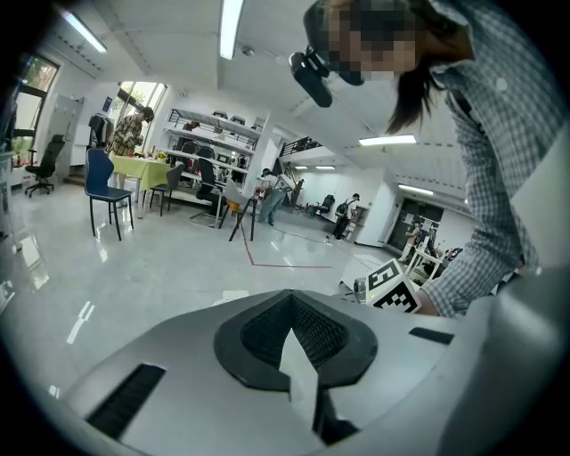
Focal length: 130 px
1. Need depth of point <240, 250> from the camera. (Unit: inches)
61.3 inches
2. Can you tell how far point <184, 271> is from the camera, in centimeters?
92.2 centimeters
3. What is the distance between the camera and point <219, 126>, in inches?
88.4 inches
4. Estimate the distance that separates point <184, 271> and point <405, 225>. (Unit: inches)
279.4 inches
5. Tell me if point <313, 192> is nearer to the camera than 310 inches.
yep
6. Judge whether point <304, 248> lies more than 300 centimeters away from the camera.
nope
